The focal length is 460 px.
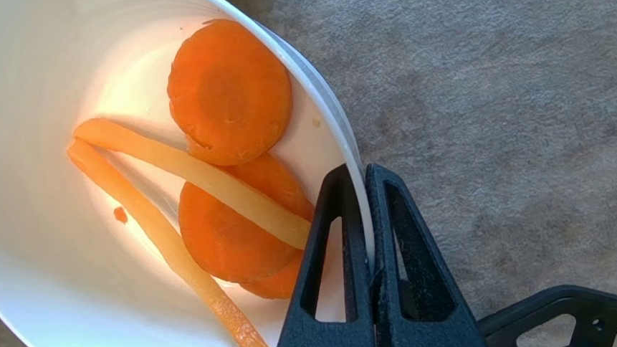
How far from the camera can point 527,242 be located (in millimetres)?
747

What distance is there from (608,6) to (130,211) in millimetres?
759

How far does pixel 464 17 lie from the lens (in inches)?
27.59

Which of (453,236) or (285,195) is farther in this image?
(453,236)

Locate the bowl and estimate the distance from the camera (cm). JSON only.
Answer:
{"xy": [45, 179], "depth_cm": 14.9}

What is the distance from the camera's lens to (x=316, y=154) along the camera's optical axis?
0.14 meters

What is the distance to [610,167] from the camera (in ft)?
2.31

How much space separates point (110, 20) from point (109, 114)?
0.108ft

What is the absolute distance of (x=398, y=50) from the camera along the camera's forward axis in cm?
72.3

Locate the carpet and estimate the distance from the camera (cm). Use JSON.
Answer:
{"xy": [510, 79], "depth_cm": 70.6}

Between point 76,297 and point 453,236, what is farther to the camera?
point 453,236

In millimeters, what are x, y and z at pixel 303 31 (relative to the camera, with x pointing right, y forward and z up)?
(-7, 735, 220)

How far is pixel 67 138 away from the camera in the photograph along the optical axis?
5.97 inches

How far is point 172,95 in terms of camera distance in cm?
13.8

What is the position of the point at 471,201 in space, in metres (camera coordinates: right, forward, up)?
(0.271, 0.750, -0.048)

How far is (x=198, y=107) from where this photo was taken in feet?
0.44

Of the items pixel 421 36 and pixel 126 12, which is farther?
pixel 421 36

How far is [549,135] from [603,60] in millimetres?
131

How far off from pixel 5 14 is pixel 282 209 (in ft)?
0.28
